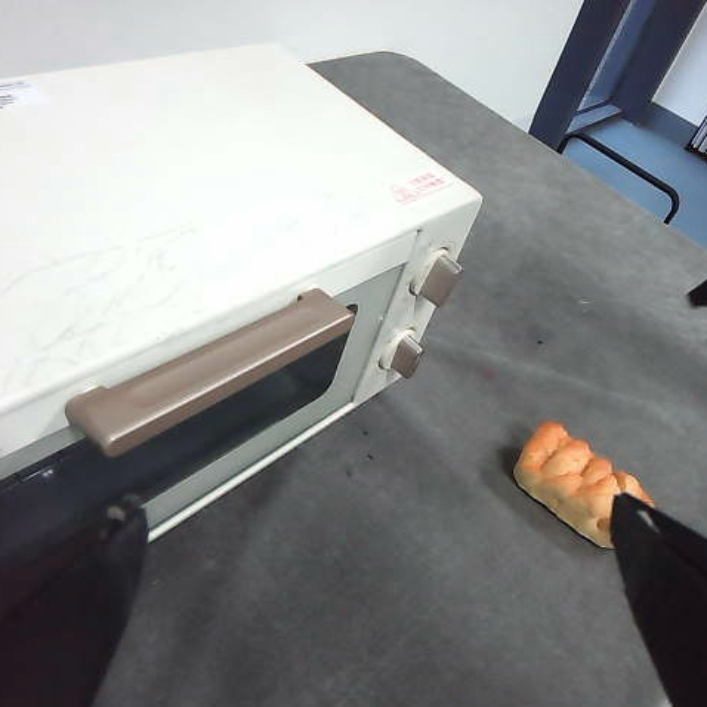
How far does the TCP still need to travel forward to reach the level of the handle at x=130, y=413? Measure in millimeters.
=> Still 129 millimeters.
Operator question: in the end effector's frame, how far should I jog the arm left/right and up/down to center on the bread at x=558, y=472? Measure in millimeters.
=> The sideways and vertical offset from the gripper's axis to the bread at x=558, y=472 is 132 millimeters to the right and 188 millimeters down.
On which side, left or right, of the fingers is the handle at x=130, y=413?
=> Left.
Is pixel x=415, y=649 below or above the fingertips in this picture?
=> In the picture, pixel x=415, y=649 is below the fingertips.
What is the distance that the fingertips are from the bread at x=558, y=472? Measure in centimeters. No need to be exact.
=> My estimate: 41 centimeters.
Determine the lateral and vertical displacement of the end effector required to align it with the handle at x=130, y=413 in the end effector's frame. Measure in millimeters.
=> Move 97 millimeters to the left and 40 millimeters down.
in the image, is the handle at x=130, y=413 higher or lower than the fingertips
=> The handle at x=130, y=413 is higher in the image.
